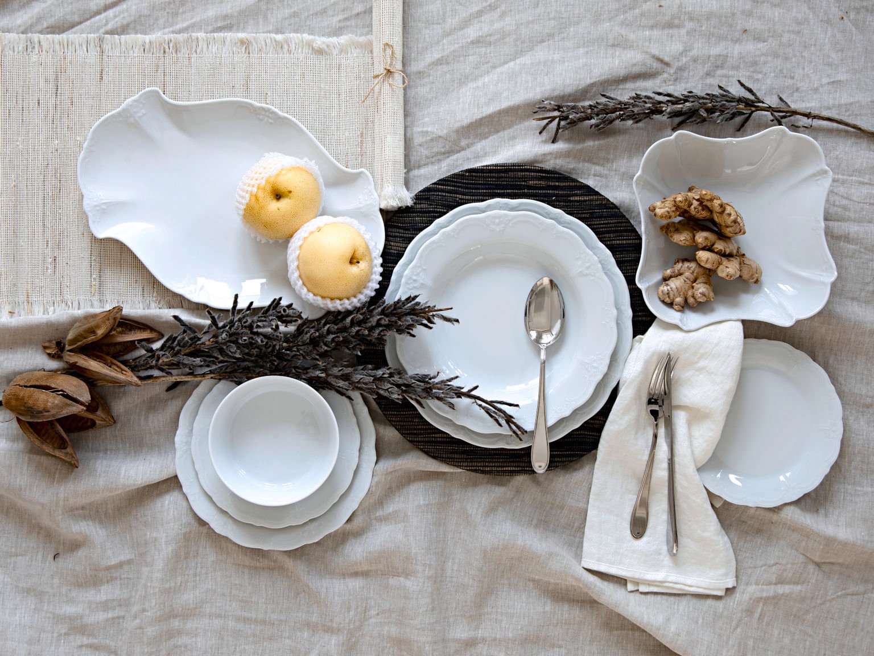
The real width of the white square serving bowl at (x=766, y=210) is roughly 24.8 centimeters.
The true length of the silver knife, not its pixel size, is 22.4 centimeters.
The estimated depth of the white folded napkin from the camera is 84.8 centimeters.
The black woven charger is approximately 35.1 centimeters in width.
